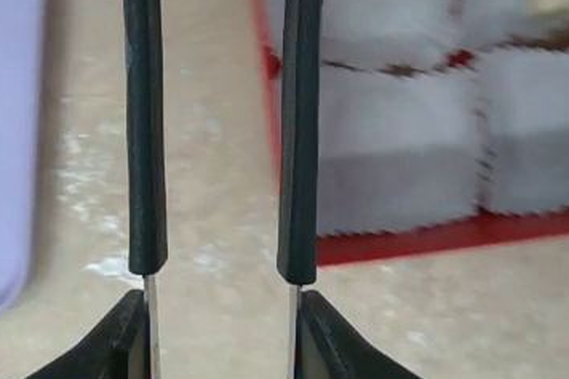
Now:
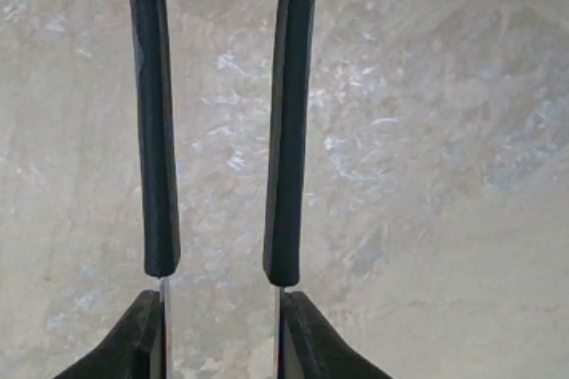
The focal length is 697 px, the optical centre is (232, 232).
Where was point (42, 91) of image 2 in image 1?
[268, 330]
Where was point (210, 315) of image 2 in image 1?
out of view
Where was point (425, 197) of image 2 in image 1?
out of view
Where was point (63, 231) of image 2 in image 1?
out of view
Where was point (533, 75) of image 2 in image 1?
out of view
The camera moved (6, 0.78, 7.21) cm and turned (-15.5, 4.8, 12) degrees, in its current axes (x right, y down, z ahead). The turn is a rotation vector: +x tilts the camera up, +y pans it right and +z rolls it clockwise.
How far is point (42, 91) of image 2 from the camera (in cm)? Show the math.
In image 1: (268, 330)
Lens distortion: small
Corrected for the turn = (268, 330) rotated by (15.5, -4.8, -12) degrees = (209, 138)
Shift in x = 209 - 42 = 167 px
Pixels from centre = 209 - 232 = -23 px
Depth = (focal length * move right - pixels from centre * move ahead) / shift = (697 * 6 - (-23) * 7.21) / 167 = (4182 - (-165.83)) / 167 = 4347.83 / 167 = 26.0 cm
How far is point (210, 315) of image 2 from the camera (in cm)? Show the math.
In image 1: out of view, so can't triangulate
Depth by eye: about 31.7 cm
